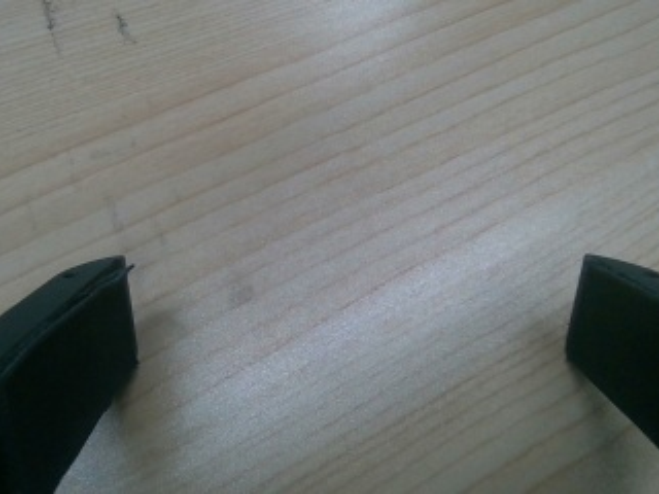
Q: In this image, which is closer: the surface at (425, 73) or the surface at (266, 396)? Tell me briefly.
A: That would be the surface at (266, 396).
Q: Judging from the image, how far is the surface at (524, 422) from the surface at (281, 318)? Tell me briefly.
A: Around 5.5 cm.
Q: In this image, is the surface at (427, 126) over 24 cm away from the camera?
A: No.
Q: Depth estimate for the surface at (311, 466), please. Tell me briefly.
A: 8.7 cm from the camera.
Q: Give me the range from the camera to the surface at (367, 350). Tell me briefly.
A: Around 9.8 cm.
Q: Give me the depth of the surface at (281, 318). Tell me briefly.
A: It's 10.0 cm away.
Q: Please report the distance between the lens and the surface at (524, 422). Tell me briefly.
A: That's 9.3 cm.
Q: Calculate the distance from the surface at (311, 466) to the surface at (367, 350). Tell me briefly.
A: It comes to 2.6 cm.
